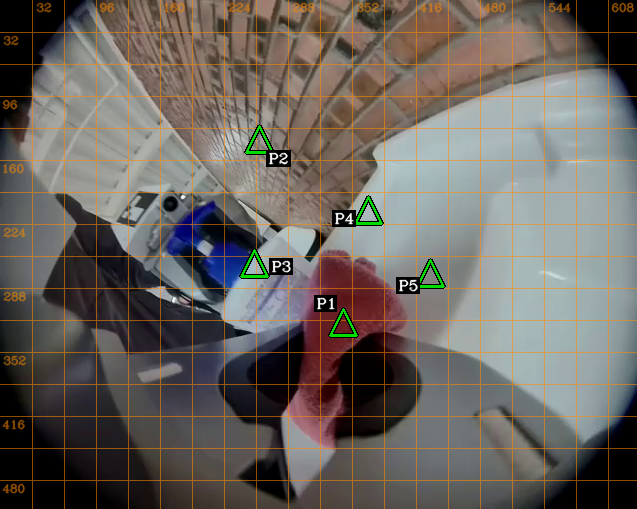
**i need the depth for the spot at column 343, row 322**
It's 3.0 inches away.

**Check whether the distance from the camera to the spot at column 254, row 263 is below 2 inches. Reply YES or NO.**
NO.

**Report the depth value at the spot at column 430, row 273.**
About 4.7 inches from the camera.

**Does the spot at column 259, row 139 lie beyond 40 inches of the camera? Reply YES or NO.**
NO.

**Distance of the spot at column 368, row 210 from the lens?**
About 9.5 inches.

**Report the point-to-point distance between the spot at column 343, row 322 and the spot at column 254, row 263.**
Around 2.6 inches.

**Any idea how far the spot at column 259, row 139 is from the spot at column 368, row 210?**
Straight line: 23.3 inches.

